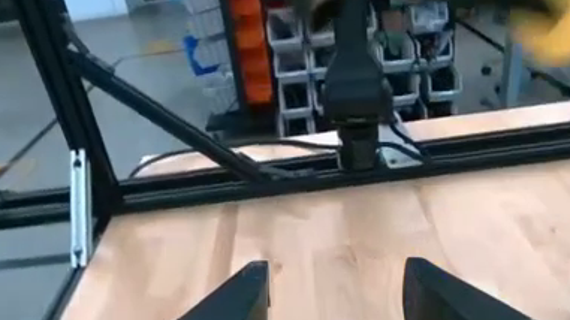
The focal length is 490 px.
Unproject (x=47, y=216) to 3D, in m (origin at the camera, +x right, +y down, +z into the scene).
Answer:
(-0.346, 0.082, 0.697)

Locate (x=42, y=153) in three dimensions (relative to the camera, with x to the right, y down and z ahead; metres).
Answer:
(-1.534, -0.038, 3.061)

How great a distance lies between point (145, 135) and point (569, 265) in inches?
107.65

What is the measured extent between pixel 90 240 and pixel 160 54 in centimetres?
414.3

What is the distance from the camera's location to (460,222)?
565mm

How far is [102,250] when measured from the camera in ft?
2.034

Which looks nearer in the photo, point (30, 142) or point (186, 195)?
point (186, 195)

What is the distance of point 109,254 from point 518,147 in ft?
1.840

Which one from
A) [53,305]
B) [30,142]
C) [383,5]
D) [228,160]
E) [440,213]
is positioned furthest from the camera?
[30,142]

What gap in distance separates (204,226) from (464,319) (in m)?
0.582

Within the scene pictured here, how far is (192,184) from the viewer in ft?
2.339

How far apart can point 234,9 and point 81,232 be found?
7.924 ft

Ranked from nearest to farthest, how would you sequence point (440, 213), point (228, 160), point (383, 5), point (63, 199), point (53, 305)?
point (53, 305) → point (440, 213) → point (228, 160) → point (63, 199) → point (383, 5)

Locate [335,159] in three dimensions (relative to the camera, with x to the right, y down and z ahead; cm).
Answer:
(7.3, 0.0, 70.1)

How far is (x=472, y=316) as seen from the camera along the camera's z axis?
7.4 cm

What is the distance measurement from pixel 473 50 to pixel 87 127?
377.6cm

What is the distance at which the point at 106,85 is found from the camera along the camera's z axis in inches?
24.15

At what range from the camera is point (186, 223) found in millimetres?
650

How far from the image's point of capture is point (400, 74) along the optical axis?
2.328m

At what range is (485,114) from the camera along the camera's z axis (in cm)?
80.6

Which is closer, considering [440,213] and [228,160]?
[440,213]

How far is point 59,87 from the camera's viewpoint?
60.0cm

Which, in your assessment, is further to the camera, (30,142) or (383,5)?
(30,142)
